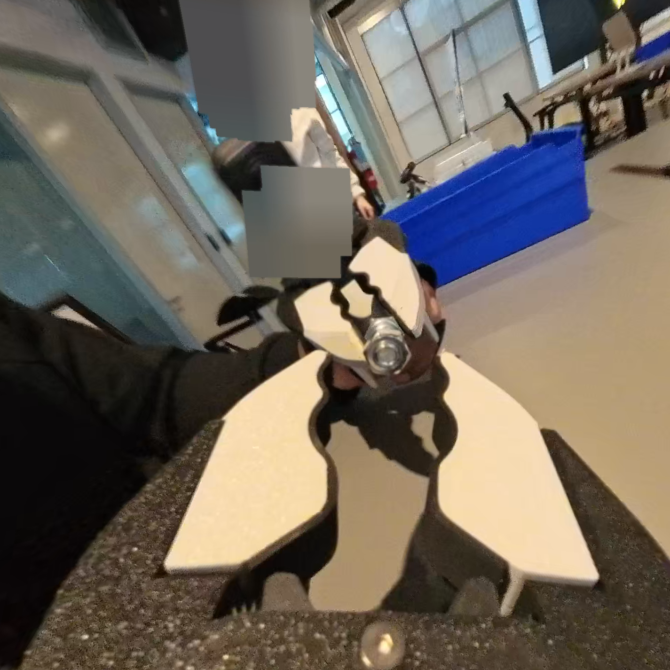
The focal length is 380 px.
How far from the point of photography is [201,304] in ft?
9.963

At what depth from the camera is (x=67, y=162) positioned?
2.593 m

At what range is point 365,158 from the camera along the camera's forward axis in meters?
3.006

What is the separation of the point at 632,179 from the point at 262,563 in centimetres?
65.5

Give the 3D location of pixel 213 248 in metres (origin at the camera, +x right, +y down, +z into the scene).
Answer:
(-0.965, -0.675, 3.383)

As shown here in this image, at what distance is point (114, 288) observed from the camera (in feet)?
8.310

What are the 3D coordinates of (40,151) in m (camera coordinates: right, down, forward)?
(-1.522, -0.936, 2.346)

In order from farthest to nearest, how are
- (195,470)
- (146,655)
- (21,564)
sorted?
(21,564)
(195,470)
(146,655)

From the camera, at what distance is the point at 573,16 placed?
4465 mm

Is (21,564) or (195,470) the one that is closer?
(195,470)

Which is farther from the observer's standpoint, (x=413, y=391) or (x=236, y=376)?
(x=236, y=376)

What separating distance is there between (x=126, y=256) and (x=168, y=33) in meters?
2.537

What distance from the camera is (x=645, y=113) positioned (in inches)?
129.26

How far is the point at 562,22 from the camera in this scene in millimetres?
4516

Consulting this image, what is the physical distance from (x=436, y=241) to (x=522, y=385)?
0.287m

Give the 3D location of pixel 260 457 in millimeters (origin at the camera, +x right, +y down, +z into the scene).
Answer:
(-15, 27, 81)

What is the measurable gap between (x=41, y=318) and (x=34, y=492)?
0.615 feet

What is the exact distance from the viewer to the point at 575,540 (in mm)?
57

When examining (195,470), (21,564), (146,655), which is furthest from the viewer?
(21,564)

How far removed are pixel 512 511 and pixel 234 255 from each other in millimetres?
3713

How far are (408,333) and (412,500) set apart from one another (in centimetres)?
10.9

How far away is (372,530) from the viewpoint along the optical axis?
0.210m
